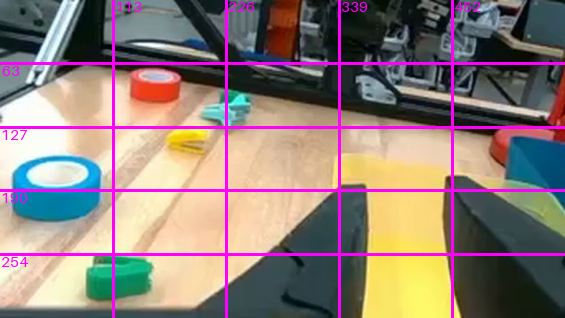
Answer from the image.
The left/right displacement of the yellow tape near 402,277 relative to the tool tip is 2.8 centimetres to the right.
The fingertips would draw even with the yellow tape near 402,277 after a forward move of 23.7 centimetres.
